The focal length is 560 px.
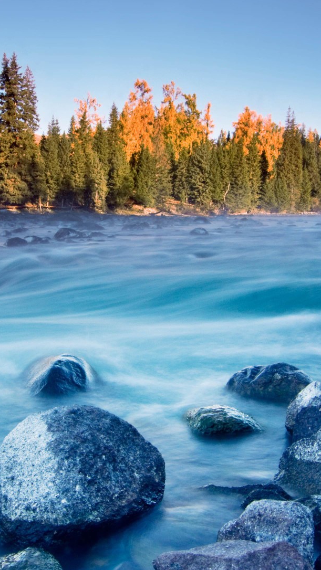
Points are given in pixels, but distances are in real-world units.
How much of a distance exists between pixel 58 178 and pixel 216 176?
1737 centimetres

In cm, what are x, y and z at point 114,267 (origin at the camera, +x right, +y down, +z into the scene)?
(-139, -52, 1702)

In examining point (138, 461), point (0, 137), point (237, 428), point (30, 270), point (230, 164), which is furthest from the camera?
point (230, 164)

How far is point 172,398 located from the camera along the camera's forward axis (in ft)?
20.9

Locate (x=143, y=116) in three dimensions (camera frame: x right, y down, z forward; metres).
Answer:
(-1.74, -17.42, 57.49)

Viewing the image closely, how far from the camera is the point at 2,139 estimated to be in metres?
39.7

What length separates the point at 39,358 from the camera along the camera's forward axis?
756 cm

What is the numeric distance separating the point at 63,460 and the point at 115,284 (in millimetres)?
10494

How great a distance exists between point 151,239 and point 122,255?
7.69m

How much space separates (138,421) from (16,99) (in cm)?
4016

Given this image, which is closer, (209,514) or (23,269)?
(209,514)

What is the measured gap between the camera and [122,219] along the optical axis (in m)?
41.8

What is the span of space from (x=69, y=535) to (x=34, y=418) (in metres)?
0.78

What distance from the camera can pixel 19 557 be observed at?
321cm

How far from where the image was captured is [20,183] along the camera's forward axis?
39.4m

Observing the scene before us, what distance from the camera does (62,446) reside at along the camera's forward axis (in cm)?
361

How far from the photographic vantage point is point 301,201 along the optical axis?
235 feet

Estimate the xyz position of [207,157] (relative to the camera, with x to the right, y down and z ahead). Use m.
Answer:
(4.39, -11.89, 51.77)

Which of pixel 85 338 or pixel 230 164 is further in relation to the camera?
pixel 230 164

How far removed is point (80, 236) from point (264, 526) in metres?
24.9

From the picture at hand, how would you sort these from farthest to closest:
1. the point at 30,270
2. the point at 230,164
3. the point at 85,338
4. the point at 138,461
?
the point at 230,164 > the point at 30,270 > the point at 85,338 > the point at 138,461

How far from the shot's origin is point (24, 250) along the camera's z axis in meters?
20.9

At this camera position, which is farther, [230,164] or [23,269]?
[230,164]
